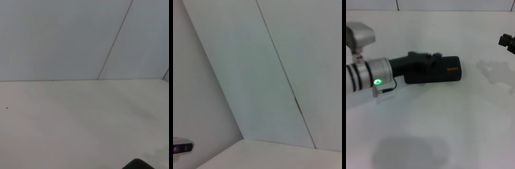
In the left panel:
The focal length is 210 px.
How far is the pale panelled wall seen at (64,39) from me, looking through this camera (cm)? 37.7 cm
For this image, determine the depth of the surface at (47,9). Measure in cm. 32.6 cm
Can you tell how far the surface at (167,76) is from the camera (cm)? 77.5 cm
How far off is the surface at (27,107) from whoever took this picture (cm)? 31.7 cm
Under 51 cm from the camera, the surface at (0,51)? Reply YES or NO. YES
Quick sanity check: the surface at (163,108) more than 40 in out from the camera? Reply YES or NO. NO
